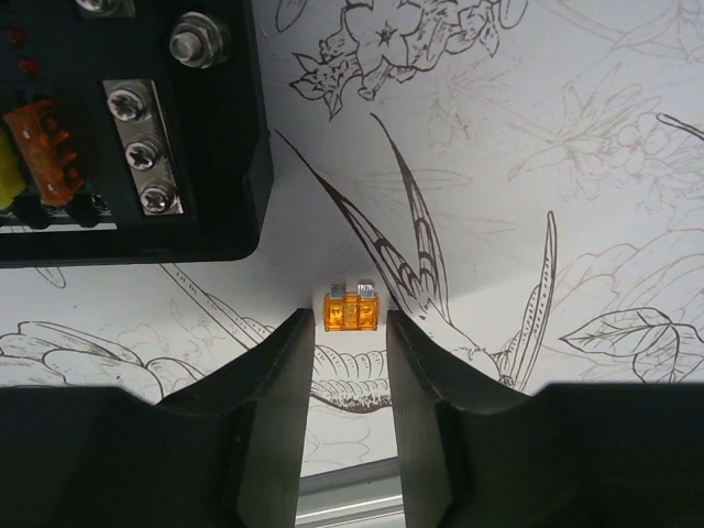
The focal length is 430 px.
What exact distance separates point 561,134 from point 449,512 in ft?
0.328

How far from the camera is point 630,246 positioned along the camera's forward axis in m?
0.140

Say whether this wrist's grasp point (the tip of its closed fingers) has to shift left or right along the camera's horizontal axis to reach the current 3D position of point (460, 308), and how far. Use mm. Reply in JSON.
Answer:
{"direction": "right", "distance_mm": 44}

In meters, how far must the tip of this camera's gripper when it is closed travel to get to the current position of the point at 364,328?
0.011

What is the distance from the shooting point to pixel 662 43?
10.6 cm

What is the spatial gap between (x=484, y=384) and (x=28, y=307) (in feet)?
0.493

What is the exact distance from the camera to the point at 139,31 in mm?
78

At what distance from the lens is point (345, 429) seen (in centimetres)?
19.1

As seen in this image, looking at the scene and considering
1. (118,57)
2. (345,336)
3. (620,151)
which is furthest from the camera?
(345,336)

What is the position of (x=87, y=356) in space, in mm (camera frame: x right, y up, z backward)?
(-99, -34, -160)

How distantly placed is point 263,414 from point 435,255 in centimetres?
8.1

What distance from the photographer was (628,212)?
13.3 cm

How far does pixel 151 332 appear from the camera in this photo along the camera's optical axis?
15.4 centimetres

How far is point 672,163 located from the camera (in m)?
0.124

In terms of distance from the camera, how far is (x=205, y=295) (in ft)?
0.476

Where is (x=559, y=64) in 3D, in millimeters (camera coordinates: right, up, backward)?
(52, 51, -108)

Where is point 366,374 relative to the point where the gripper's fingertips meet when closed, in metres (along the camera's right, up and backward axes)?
(0.012, -0.025, -0.021)

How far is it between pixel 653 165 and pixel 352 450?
16.4 centimetres

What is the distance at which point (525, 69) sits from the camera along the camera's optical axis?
0.108 metres

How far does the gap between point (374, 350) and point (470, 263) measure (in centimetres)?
5.0

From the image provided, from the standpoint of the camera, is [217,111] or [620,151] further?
[620,151]

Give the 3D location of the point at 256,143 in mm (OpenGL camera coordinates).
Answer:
(-22, 28, -99)

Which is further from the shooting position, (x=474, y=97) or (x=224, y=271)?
(x=224, y=271)

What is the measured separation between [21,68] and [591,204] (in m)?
0.146

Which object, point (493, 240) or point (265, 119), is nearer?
point (265, 119)

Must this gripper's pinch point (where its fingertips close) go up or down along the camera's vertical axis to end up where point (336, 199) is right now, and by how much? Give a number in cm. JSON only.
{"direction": "up", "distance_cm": 3.7}

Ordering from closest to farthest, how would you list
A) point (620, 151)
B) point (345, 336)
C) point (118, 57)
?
1. point (118, 57)
2. point (620, 151)
3. point (345, 336)
